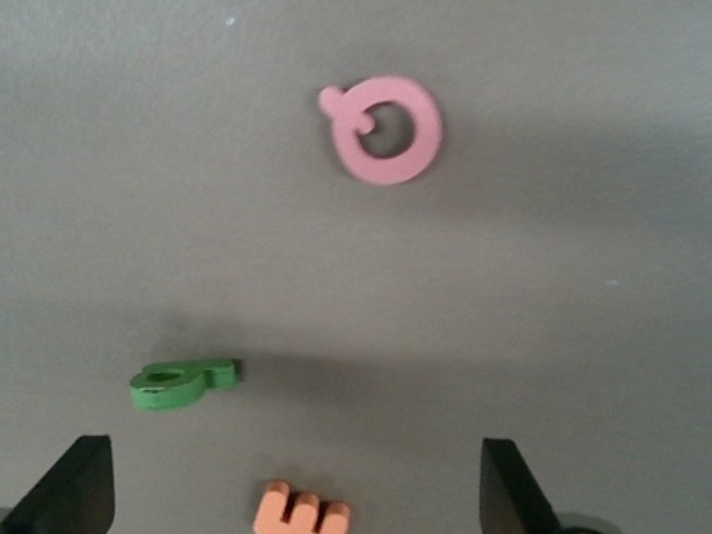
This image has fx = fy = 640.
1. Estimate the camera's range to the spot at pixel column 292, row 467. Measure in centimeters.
23.3 centimeters
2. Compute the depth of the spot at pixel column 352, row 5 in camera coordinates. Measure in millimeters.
189 millimeters
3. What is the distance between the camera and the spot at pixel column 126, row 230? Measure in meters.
0.211 meters
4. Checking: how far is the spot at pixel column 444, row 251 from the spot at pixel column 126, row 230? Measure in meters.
0.106 meters
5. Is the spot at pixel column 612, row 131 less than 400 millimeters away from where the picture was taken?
Yes
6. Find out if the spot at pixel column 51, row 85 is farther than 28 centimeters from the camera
No
